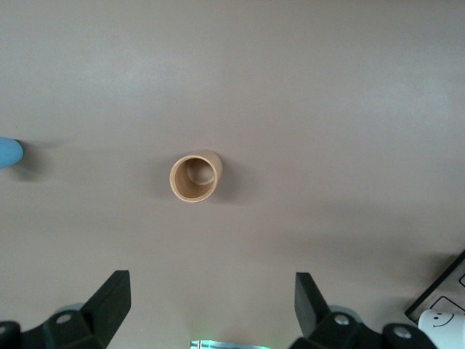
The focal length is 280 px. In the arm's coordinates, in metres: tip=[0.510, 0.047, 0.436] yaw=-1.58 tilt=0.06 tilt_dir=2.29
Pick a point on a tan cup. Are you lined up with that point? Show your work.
Tan cup: pixel (196, 174)
Spot straight below the gripper: (236, 171)
Error right in the picture ≈ -0.081 m
Error up in the picture ≈ -0.001 m
Picture right, in the arm's axes = (cos(yaw), sin(yaw)) = (cos(-1.58), sin(-1.58)) = (-0.009, -1.000)
Picture up, in the arm's axes = (-sin(yaw), cos(yaw)) = (1.000, -0.009)
Move = error right × picture right + error up × picture up = -0.081 × (-0.009, -1.000) + (-0.001) × (1.000, -0.009) = (0.000, 0.081) m
Target = tip + move = (0.510, 0.047) + (0.000, 0.081) = (0.510, 0.128) m
Distance to move = √(0.000² + 0.081²) = 0.081 m
Lined up (within 0.02 m)? 0.081 ≥ 0.02, so no
